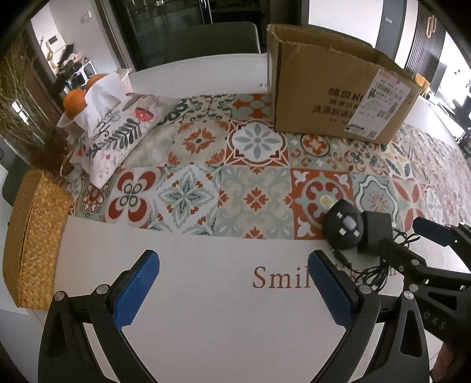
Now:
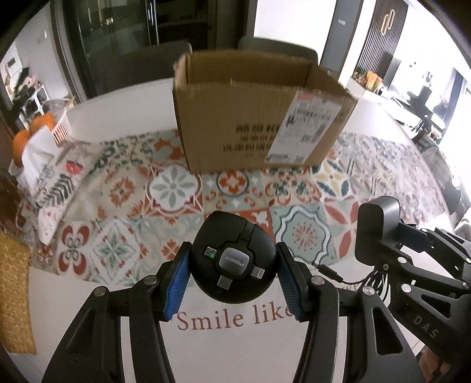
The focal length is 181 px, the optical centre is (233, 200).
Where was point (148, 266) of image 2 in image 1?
[227, 214]
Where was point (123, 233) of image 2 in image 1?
[200, 179]
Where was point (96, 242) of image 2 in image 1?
[163, 187]
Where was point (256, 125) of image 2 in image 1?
[345, 91]
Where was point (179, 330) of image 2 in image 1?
[254, 288]
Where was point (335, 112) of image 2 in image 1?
[406, 93]
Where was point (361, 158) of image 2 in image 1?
[418, 148]
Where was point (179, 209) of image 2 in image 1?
[264, 160]
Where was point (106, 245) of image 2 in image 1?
[176, 190]
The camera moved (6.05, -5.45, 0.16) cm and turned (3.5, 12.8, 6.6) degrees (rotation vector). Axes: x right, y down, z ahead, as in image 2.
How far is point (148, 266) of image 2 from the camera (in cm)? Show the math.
Same point in image 1: (227, 214)
Lens distortion: too large to triangulate
Depth ≈ 21.0 cm
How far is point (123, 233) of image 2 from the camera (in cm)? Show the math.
Same point in image 1: (200, 179)
Lens distortion: too large to triangulate
Depth ≈ 22.8 cm
